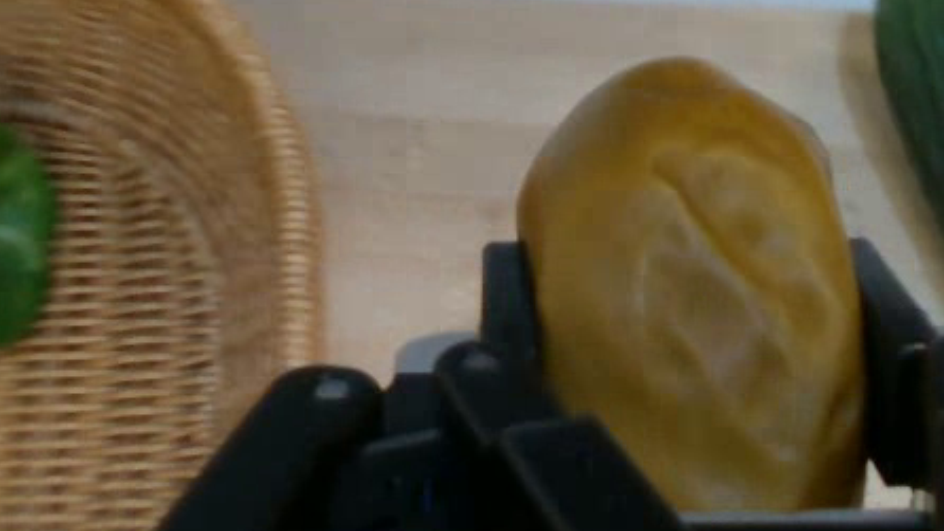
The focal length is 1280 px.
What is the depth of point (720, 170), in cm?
16.0
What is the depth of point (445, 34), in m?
0.41
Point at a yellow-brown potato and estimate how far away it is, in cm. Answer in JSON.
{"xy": [697, 280], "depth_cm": 15.4}
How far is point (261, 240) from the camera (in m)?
0.36
